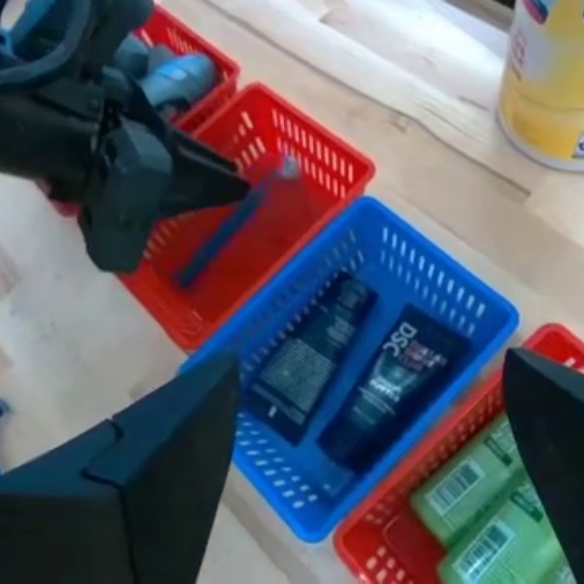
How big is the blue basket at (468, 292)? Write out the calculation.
True span ≈ 15.2 cm
Edges: (236, 467), (452, 258)
Span in pixels = √((452 − 236)² + (467 − 258)²) = 301 px
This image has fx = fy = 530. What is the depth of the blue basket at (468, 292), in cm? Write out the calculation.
Distance from the camera = focal length × true span ÷ span in pixels = 530 × 15.2 ÷ 301 = 26.8 cm
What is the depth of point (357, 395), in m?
0.297
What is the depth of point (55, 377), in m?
0.353
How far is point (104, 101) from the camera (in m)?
0.242
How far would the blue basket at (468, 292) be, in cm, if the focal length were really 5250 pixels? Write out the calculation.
Distance from the camera = focal length × true span ÷ span in pixels = 5250 × 15.2 ÷ 301 = 265.1 cm
